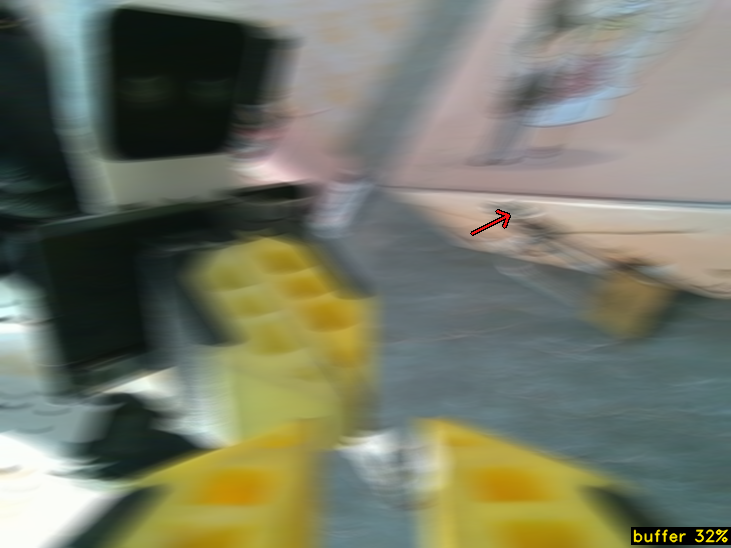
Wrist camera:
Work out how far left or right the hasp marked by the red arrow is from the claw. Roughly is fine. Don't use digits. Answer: right by seven centimetres
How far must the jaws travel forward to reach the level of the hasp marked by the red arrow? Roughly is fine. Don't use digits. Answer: fifteen centimetres
